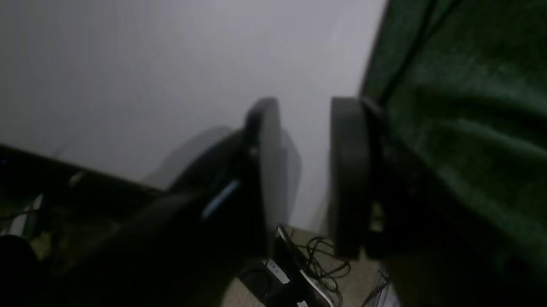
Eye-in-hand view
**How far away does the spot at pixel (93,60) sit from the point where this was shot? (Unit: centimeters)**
Maybe 14 cm.

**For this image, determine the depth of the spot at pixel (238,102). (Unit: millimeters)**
The depth is 139 mm.

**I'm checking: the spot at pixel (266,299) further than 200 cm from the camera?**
no

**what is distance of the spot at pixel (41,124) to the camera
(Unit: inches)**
Looks like 6 in.

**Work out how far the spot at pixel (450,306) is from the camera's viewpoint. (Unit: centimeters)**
It's roughly 6 cm from the lens.

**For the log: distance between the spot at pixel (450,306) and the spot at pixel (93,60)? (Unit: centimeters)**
14 cm

